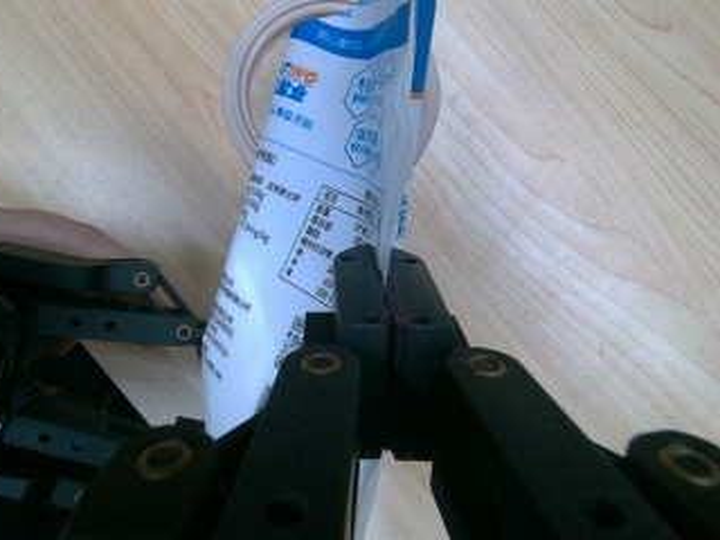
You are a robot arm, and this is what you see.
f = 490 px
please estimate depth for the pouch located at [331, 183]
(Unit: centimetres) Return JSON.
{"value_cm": 14.1}
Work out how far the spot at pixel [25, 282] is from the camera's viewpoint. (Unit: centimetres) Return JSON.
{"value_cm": 14.4}
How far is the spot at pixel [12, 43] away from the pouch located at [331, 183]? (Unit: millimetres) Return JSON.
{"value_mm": 240}
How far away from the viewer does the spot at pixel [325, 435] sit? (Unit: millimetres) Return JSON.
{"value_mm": 58}
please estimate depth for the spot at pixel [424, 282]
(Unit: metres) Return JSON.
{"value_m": 0.097}
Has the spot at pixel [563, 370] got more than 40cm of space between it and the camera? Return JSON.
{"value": false}
